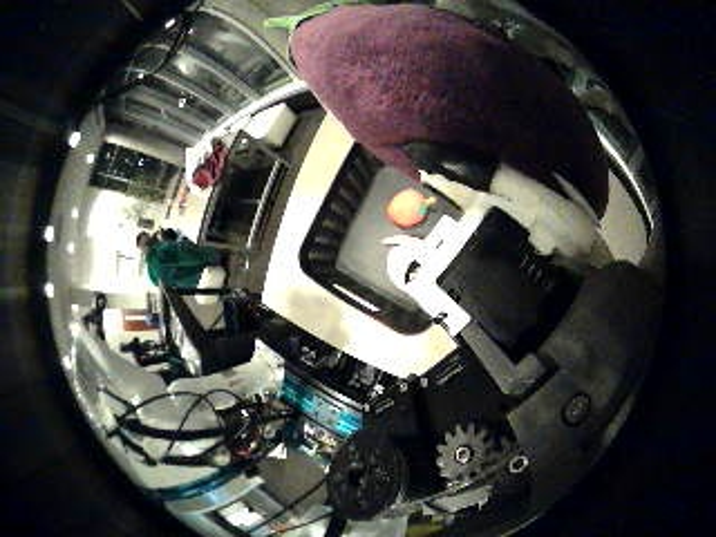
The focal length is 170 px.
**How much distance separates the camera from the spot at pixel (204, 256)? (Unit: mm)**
About 1486 mm

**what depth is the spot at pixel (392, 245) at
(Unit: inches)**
About 16.0 in

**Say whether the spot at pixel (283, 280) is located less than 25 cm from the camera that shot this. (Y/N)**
N

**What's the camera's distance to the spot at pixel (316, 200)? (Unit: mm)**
About 508 mm

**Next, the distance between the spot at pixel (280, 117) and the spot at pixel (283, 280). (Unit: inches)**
About 73.4 in

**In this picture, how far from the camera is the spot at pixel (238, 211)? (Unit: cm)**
About 175.0 cm

